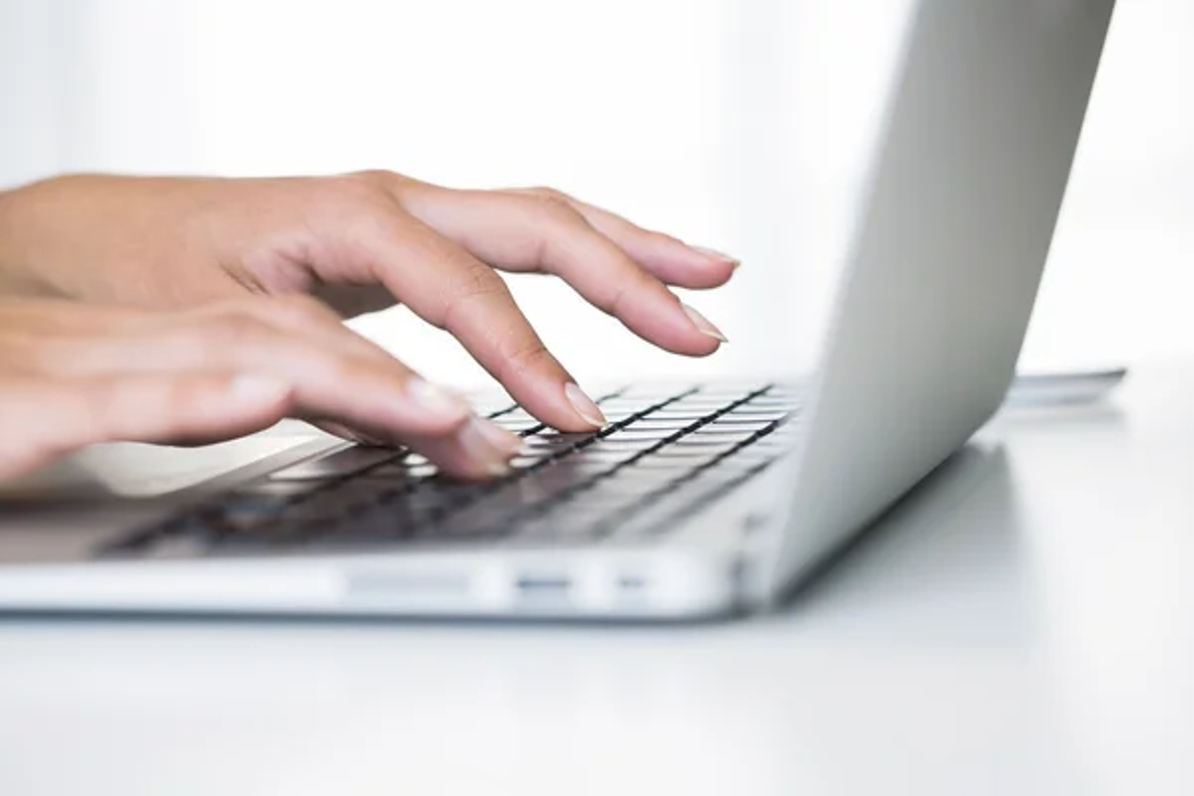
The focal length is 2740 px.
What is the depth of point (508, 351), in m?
0.662
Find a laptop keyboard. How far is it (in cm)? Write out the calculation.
Location: (522, 504)
Opposite edges: (98, 552), (791, 426)
Span in pixels = √((791 - 98)² + (552 - 426)²) = 704 px
Physical span ≈ 14.0 cm
Depth = focal length · physical span / span in pixels = 2740 · 14.0 / 704 = 54.5 cm
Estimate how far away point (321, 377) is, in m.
0.546
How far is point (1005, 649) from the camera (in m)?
0.459
